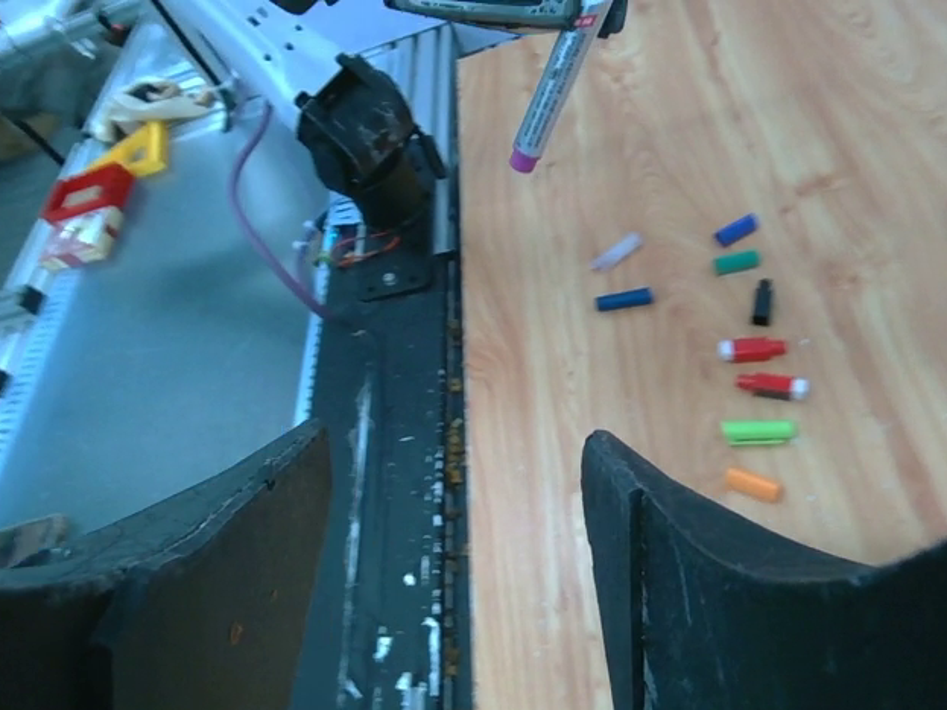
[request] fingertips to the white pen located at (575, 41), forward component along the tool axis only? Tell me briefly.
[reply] Something like 11.8 cm.
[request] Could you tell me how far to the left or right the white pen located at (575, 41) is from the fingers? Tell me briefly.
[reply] That's 3.4 cm to the right.
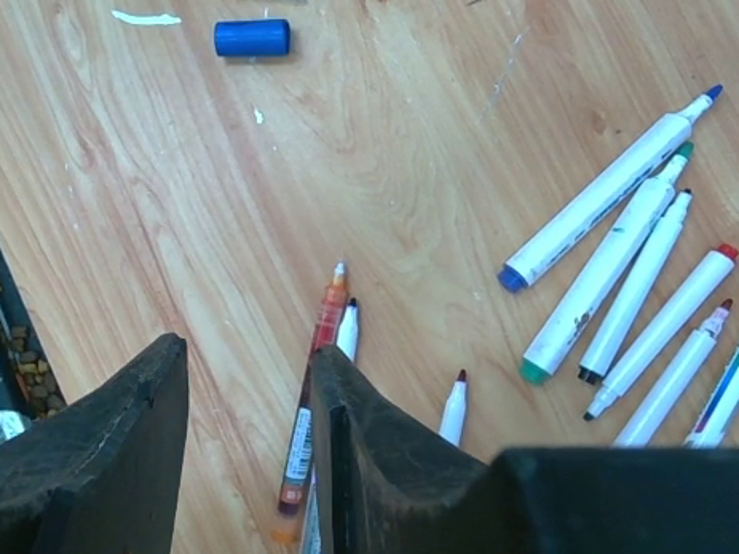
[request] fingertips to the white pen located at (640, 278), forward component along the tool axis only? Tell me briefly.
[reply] Something like 8.7 cm.
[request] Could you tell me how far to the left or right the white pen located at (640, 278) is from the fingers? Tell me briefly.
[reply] That's 14.8 cm to the right.
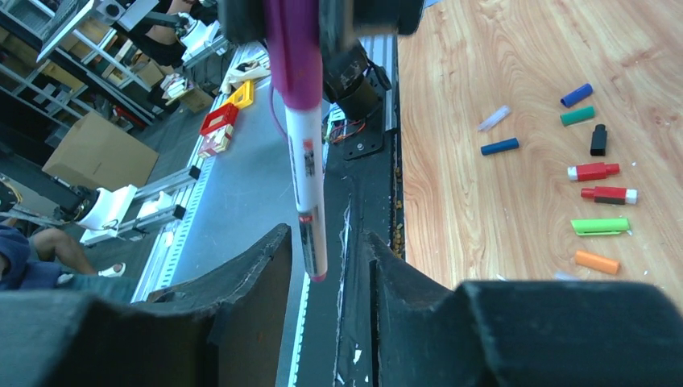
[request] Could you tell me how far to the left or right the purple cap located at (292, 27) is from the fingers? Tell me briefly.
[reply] That's 0.4 cm to the left.
